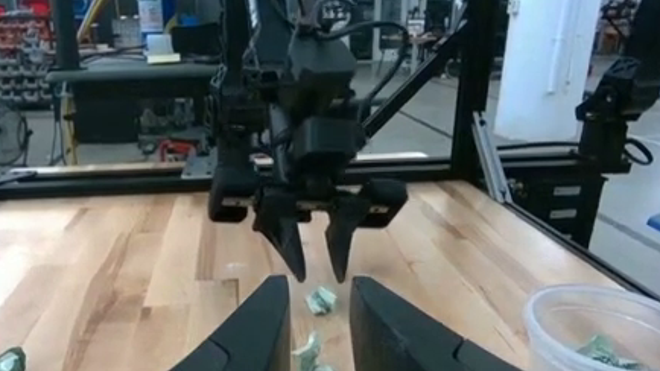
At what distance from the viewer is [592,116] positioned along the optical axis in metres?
0.89

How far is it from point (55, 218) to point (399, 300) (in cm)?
64.1

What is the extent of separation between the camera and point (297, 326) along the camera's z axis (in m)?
0.41

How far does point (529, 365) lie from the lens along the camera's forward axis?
37.6 cm

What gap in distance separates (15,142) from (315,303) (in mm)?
3529

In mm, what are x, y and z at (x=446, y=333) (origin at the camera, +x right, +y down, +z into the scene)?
(18, 23, 78)

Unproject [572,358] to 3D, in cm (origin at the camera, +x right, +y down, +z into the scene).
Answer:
(15.0, 10.8, 31.6)

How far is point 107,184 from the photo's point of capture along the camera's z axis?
2.306ft

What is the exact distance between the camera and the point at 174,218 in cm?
61.8

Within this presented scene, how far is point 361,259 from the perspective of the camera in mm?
526

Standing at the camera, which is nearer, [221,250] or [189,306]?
[189,306]

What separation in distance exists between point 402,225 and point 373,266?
0.12 meters

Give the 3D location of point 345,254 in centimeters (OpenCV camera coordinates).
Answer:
(1.3, 6.3, 44.6)

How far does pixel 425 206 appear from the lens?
2.222ft

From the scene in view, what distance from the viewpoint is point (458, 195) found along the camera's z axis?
0.72 m

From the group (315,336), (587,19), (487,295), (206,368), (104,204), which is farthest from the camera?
(587,19)

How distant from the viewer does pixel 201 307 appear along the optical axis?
42.4 cm

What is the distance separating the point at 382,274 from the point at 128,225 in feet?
1.05

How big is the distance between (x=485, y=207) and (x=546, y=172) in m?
0.26

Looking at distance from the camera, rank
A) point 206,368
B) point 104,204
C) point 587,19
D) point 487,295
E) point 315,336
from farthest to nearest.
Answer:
1. point 587,19
2. point 104,204
3. point 487,295
4. point 315,336
5. point 206,368

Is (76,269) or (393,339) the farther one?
(76,269)

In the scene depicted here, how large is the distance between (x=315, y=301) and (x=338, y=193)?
0.10 m

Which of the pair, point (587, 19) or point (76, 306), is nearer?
point (76, 306)
